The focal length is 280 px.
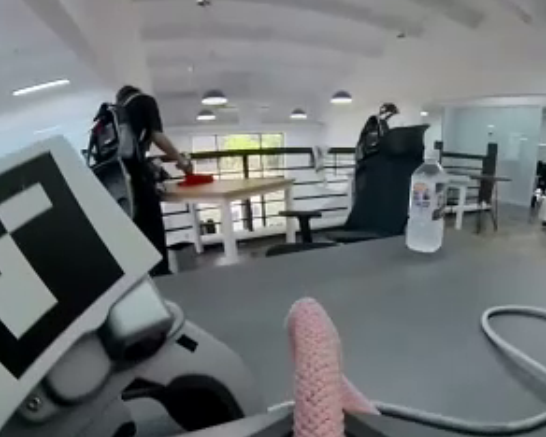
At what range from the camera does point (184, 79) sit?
18.197 ft

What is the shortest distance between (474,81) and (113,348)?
6.213 m

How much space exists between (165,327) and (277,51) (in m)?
6.222

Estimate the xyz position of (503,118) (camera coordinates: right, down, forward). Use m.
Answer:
(4.159, -2.064, 4.130)

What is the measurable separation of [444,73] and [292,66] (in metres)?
2.961

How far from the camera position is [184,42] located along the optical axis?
4947 mm

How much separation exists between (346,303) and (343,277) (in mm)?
88

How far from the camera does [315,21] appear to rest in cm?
452.7

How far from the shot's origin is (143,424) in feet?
0.588

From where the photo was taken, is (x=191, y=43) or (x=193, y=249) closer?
(x=193, y=249)

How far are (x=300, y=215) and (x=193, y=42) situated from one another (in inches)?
197.61

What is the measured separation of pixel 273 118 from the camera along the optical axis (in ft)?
19.069

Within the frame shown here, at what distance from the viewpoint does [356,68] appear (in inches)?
217.55

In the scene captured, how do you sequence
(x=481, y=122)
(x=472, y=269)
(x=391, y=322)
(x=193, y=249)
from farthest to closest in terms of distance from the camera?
1. (x=481, y=122)
2. (x=193, y=249)
3. (x=472, y=269)
4. (x=391, y=322)

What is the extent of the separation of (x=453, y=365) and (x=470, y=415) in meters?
0.062

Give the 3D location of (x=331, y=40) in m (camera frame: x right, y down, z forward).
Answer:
(1.011, -3.470, 5.008)

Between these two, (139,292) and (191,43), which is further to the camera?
(191,43)

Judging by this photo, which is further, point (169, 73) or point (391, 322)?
point (169, 73)

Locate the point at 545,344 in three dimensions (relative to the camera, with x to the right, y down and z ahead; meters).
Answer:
(0.300, 0.131, 0.201)

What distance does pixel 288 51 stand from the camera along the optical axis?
5.340 metres

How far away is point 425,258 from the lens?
1.577 ft

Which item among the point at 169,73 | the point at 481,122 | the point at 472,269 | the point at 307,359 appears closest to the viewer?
the point at 307,359

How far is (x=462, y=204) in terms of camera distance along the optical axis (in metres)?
2.405
